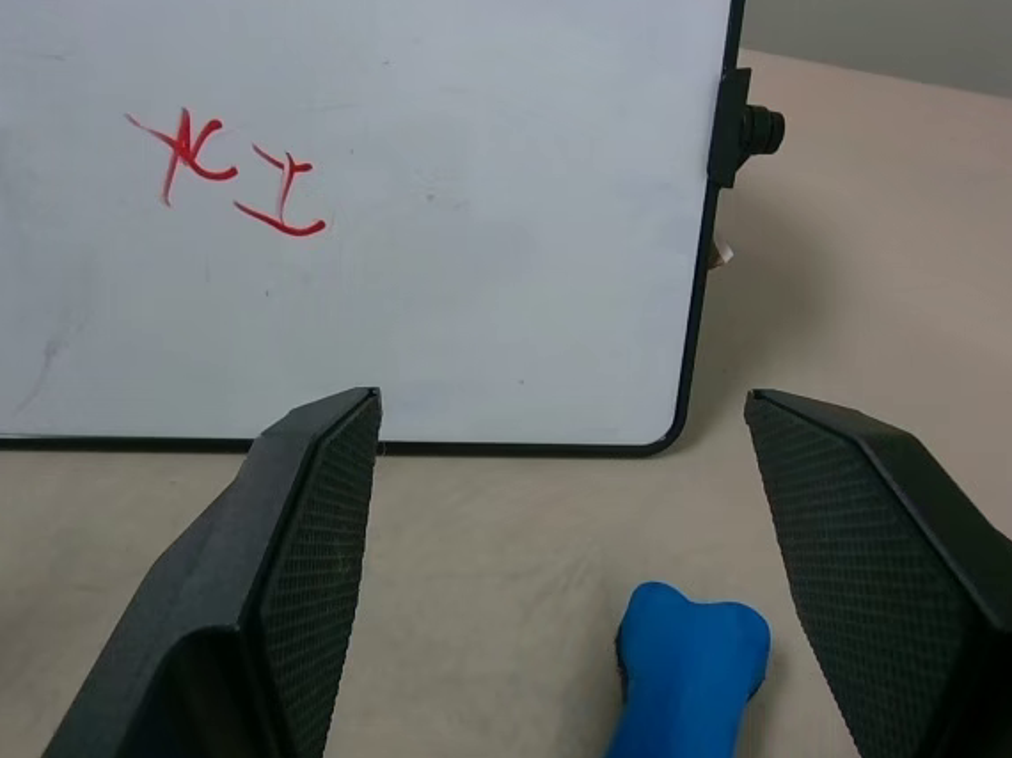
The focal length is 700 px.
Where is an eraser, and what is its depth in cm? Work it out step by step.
Position in the image: (689, 673)
Opposite edges: (621, 672), (758, 689)
Size in pixels = sqrt((758 - 621)^2 + (689 - 672)^2) = 138 px
Physical size: about 3.2 cm
Depth = focal length * physical size / size in pixels = 700 * 3.2 / 138 = 16.2 cm
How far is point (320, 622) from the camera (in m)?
0.07
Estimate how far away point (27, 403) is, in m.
0.20
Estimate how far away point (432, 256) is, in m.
0.21
